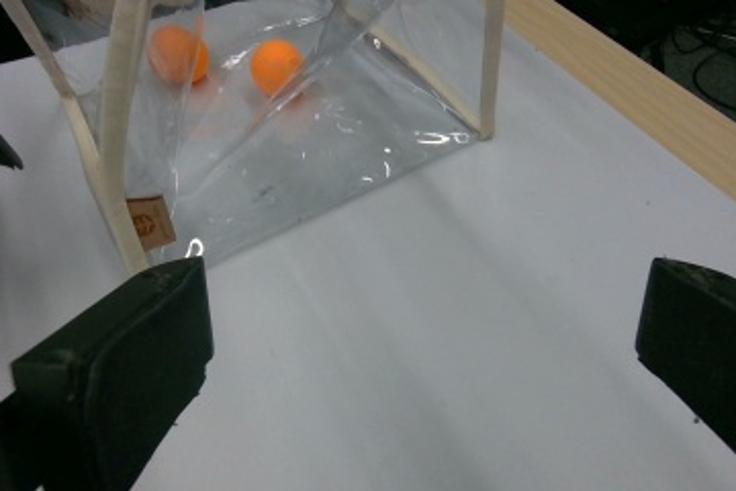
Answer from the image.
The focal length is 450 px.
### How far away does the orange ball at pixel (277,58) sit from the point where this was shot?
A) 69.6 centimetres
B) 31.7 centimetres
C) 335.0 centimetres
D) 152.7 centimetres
B

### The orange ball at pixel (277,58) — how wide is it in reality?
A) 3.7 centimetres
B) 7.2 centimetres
A

